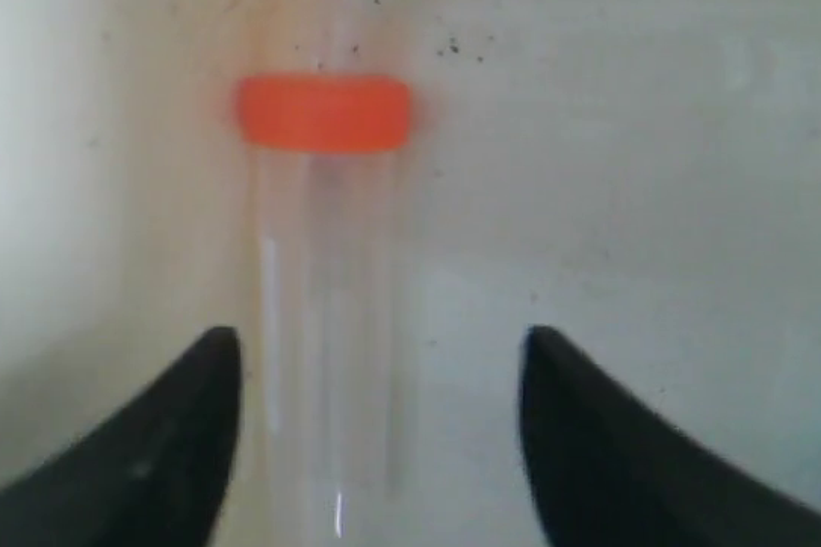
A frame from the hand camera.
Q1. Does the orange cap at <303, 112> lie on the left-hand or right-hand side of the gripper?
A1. Pretty sure it's left.

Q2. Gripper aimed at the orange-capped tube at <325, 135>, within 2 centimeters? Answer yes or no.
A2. No.

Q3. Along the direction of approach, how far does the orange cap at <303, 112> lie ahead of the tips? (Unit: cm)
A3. 4 centimeters ahead.

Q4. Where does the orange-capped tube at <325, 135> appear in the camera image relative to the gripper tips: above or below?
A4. In the camera image, the orange-capped tube at <325, 135> is above the gripper tips.

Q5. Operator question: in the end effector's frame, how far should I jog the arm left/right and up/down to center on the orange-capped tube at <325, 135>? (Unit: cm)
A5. Move 1 centimeter left and 3 centimeters up.

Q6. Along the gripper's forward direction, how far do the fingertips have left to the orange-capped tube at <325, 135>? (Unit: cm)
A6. 3 centimeters or so.

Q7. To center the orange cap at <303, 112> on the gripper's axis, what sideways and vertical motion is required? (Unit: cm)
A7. It's 1 centimeter left and 4 centimeters up in the gripper's frame.

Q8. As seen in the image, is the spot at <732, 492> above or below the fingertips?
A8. The spot at <732, 492> appears below the fingertips in the image.

